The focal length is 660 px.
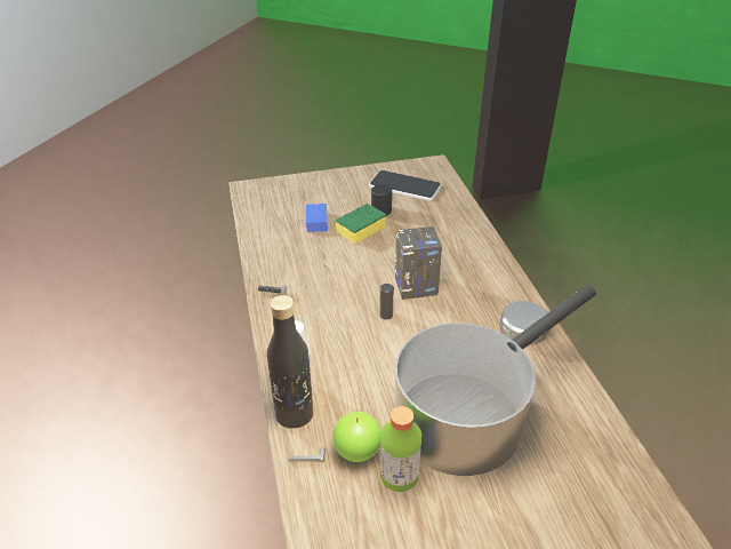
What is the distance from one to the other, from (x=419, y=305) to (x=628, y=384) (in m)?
1.302

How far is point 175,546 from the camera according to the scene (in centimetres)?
178.8

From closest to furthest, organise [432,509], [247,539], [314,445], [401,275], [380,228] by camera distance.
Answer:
[432,509], [314,445], [401,275], [380,228], [247,539]

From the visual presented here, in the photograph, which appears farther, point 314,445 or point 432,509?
point 314,445

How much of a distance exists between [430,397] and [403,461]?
0.614 ft

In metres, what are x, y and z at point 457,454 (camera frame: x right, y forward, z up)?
(0.127, 0.915, -0.249)

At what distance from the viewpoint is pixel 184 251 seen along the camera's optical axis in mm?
2814

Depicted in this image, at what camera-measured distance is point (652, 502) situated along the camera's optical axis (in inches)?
35.92

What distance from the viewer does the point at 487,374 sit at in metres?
1.069

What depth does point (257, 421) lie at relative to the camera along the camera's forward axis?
2.112 m

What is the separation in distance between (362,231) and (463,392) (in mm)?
452

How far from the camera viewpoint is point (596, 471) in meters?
0.951

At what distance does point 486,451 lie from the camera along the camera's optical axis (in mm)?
913

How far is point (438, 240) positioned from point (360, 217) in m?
0.257

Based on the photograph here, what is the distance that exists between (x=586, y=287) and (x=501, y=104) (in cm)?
194.2

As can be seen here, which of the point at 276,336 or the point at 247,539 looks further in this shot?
the point at 247,539

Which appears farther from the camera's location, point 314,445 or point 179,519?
point 179,519

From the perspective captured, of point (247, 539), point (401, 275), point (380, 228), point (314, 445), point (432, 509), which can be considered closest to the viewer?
point (432, 509)

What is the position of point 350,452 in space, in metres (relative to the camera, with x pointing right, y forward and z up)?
(-0.022, 0.930, -0.250)

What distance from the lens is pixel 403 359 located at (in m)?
1.001

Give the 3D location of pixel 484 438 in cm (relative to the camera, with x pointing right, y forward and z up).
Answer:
(16.1, 89.2, -22.1)

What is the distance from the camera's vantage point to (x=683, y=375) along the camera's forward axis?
88.63 inches

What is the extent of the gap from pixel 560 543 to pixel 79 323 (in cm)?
208.9
